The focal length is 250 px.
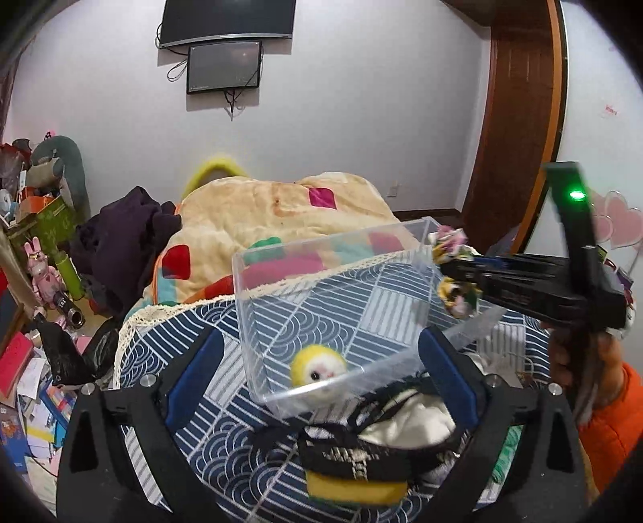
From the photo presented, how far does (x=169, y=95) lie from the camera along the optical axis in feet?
3.035

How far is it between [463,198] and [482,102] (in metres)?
0.991

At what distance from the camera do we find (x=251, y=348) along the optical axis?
0.185 metres

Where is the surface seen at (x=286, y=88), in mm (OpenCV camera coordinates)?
(-203, -980, 1153)

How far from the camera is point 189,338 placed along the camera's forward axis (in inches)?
9.62

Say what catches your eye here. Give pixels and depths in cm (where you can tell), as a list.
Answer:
- beige blanket [273,209]: 67.1 cm
- white cloth [410,419]
- clear plastic box [281,258]

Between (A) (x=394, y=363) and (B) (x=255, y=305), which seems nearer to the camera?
(A) (x=394, y=363)

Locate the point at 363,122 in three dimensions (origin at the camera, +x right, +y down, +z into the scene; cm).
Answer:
(27.6, -90.8, 143.0)

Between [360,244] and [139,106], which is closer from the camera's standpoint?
[360,244]

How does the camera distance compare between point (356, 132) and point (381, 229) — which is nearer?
point (381, 229)

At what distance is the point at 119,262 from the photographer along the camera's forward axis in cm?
43.6

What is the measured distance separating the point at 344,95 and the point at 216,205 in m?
1.158

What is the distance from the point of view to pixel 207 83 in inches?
36.53

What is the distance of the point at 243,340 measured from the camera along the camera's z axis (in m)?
0.169

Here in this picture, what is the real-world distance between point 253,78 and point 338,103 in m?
0.550

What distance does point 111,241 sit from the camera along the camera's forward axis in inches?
17.54

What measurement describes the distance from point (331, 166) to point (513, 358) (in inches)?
60.53

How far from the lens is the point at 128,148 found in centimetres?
98.3
